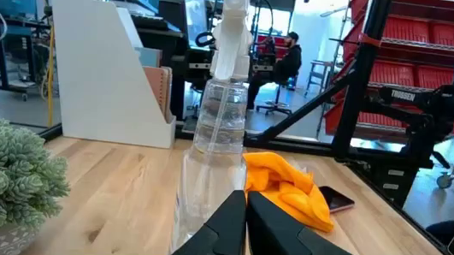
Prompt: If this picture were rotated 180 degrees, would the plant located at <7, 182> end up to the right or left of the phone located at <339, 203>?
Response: right

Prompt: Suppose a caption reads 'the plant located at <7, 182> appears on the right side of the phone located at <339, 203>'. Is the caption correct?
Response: no

